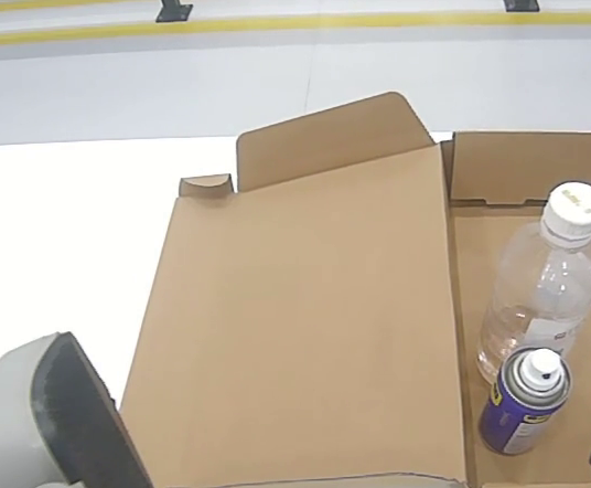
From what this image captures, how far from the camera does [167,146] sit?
0.630m

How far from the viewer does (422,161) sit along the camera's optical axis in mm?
477

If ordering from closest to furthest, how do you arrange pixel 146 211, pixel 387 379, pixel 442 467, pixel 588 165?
pixel 442 467
pixel 387 379
pixel 588 165
pixel 146 211

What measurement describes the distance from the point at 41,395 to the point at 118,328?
40.7 cm

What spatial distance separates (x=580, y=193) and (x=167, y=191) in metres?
0.424

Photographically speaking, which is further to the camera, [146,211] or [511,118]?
[511,118]

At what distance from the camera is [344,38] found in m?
2.258

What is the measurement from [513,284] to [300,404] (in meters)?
0.172

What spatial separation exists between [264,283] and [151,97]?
6.083 ft

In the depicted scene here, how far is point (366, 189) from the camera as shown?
485 millimetres

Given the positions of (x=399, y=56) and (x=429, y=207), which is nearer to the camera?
(x=429, y=207)

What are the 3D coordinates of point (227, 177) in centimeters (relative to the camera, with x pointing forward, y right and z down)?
(54.9, -6.5, -6.4)

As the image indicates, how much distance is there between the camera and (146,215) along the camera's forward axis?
0.568 m

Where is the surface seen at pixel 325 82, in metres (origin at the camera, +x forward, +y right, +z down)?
(2.085, 0.118, -0.593)

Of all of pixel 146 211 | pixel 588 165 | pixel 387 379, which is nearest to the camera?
pixel 387 379

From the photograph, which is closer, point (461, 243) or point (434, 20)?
point (461, 243)

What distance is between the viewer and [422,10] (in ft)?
7.544

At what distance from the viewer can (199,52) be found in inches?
91.08

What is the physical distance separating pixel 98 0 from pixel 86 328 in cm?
252.4

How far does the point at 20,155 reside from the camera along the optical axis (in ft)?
2.168

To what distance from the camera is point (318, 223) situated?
48.4 cm

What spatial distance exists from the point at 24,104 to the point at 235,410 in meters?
2.180

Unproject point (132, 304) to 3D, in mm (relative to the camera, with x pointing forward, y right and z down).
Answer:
(498, -148, 56)
